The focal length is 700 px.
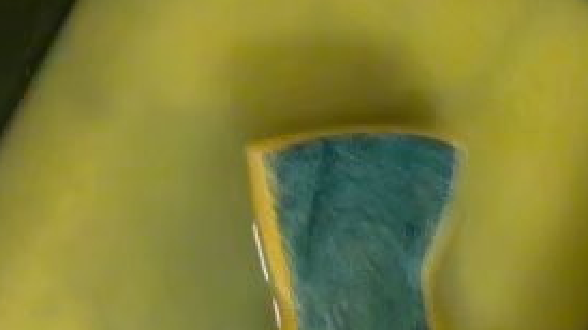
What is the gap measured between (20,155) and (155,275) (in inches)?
1.84

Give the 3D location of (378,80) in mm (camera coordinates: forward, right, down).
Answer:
(199, 24, -24)

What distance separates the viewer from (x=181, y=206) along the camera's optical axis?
0.195 metres

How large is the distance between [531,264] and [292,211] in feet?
0.259

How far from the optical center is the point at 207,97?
19.6 centimetres

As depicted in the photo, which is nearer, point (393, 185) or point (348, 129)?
point (393, 185)

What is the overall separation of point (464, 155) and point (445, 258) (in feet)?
0.100

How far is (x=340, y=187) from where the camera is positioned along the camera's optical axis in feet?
0.564

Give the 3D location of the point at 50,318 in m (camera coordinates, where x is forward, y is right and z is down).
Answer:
(0.192, -0.065, 0.042)

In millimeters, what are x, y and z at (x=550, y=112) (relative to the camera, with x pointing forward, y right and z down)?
(202, 76, -16)

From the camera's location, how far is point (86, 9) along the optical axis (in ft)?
0.638

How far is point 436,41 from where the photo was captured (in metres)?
0.200

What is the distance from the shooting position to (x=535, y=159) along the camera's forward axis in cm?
20.2

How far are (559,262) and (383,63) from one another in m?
0.079

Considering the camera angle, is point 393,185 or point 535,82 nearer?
point 393,185

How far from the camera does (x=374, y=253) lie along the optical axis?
174mm

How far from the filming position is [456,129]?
0.657 ft

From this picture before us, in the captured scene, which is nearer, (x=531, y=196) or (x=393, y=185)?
(x=393, y=185)

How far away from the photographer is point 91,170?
19.3cm

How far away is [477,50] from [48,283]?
0.135 meters
